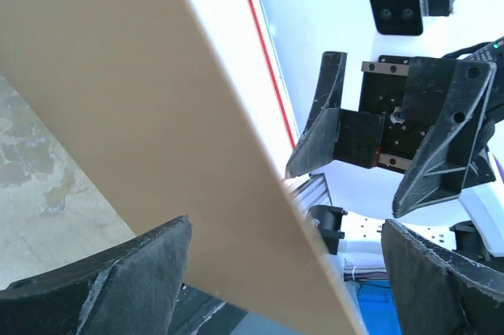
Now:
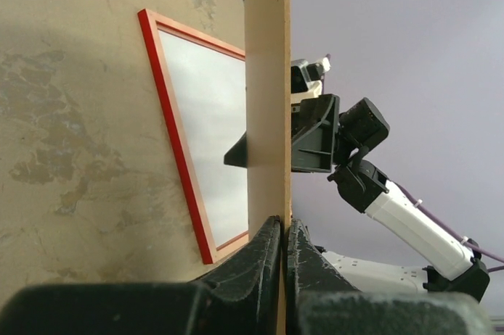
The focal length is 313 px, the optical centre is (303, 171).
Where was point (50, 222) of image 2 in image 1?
[38, 226]
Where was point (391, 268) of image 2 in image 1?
[417, 228]
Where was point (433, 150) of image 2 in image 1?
hidden
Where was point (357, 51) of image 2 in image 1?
out of view
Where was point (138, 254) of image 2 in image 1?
hidden
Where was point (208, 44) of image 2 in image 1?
out of view
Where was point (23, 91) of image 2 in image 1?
out of view
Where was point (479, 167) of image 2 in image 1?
out of view
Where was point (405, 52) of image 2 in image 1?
out of view
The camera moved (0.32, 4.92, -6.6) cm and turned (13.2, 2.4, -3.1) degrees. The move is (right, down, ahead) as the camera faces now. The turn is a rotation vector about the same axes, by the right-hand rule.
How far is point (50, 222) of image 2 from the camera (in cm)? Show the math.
Same point in image 1: (38, 226)
Lens distortion: small
Corrected for the turn = (38, 226) rotated by (-13.2, -2.4, 3.1) degrees = (-9, 292)
Disparity in y = 292 - 222 = 70 px
Pixels from centre = 292 - 171 = 121 px
Depth = (focal length · move down - pixels from centre · move ahead) / disparity = (313 · 4.92 - 121 · (-6.6)) / 70 = (1539.96 - (-798.6)) / 70 = 2338.56 / 70 = 33.4 cm
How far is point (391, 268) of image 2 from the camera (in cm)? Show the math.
Same point in image 1: (417, 228)
Lens distortion: small
Corrected for the turn = (417, 228) rotated by (-13.2, -2.4, 3.1) degrees = (405, 312)
Disparity in y = 312 - 268 = 44 px
Pixels from centre = 312 - 171 = 141 px
Depth = (focal length · move down - pixels from centre · move ahead) / disparity = (313 · 4.92 - 141 · (-6.6)) / 44 = (1539.96 - (-930.6)) / 44 = 2470.56 / 44 = 56.1 cm
